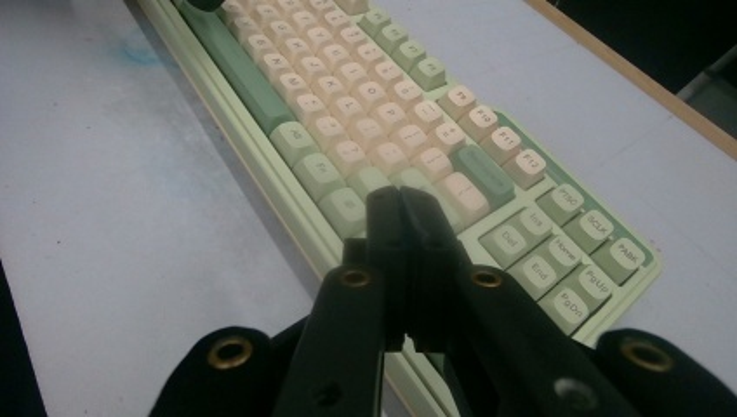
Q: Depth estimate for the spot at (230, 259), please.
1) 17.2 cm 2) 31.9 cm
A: 1
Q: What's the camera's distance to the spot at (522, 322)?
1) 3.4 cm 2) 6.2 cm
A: 2
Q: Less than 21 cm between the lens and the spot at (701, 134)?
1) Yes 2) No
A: 2
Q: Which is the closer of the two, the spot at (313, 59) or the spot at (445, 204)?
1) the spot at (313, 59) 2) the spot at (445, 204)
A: 2
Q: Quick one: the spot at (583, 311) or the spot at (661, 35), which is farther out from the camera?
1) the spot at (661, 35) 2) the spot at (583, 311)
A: 1
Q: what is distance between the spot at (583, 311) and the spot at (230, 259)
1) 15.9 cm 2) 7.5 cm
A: 1
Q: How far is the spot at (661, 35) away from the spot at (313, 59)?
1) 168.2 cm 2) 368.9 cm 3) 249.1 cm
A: 1
